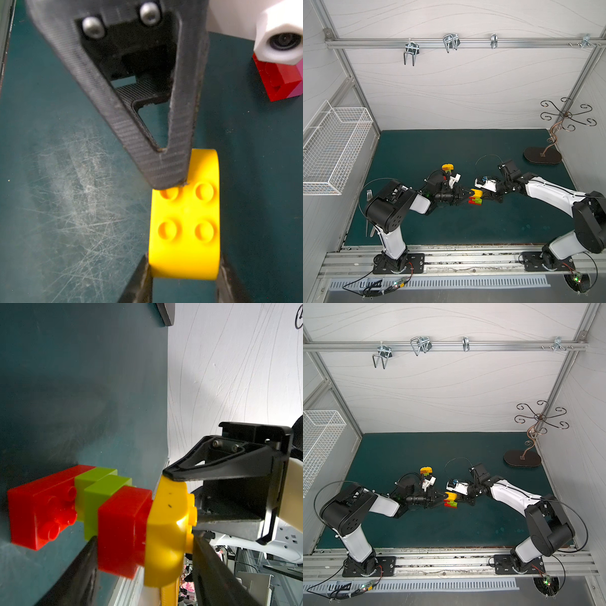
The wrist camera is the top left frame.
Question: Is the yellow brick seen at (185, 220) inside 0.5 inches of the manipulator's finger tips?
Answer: No.

